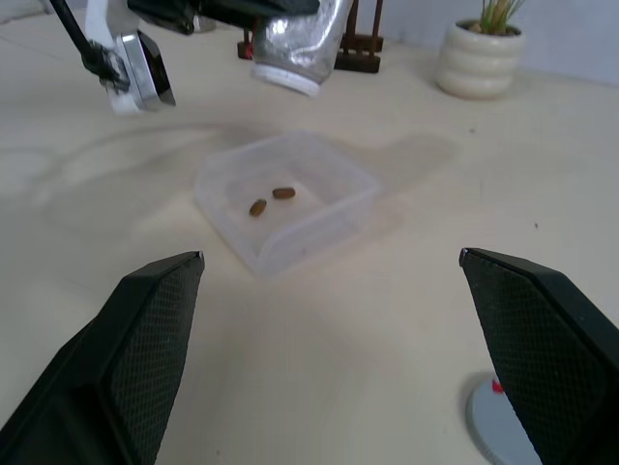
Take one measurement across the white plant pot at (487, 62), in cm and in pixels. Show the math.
Real size ≈ 9.5 cm
Endpoints: (441, 53), (516, 68)
Size in the image = √((516 - 441)² + (68 - 53)²) = 76 px
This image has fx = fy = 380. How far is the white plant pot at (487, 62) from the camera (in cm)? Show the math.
Distance = focal length × real size / size in the image = 380 × 9.5 / 76 = 47.5 cm
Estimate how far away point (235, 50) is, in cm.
59.4
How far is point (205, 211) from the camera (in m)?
0.304
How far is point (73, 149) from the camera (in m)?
0.365
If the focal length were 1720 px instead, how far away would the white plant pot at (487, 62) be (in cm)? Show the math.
Distance = focal length × real size / size in the image = 1720 × 9.5 / 76 = 215.0 cm
